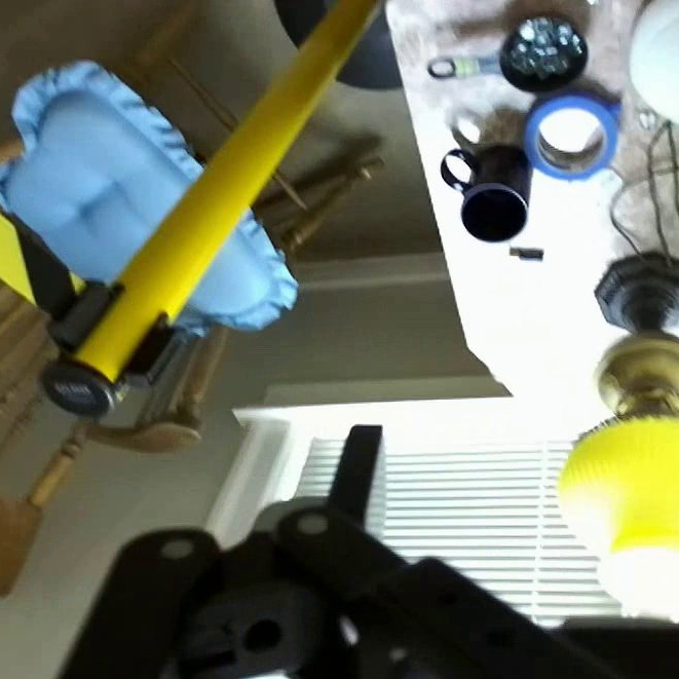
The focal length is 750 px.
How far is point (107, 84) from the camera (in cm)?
102.4
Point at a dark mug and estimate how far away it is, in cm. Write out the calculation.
Pixel: (498, 186)
Opposite edges: (484, 150), (493, 241)
Size in pixels = sqrt((493 - 484)**2 + (241 - 150)**2) = 91 px
True size ~ 10.5 cm
Distance = focal length * true size / size in pixels = 750 * 10.5 / 91 = 86.5 cm
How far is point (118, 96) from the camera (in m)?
1.030
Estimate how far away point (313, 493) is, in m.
1.310
